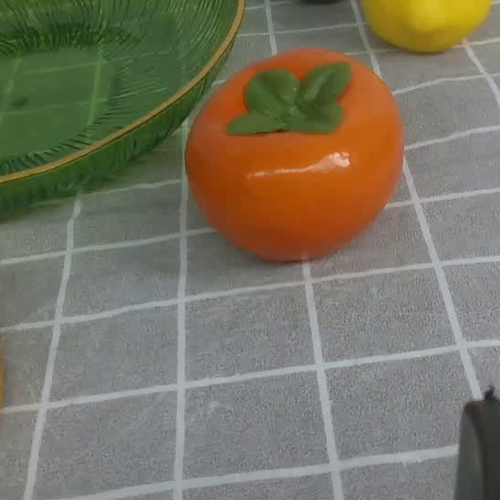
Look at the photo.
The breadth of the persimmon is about 82 millimetres.
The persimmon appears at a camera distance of 281 millimetres.
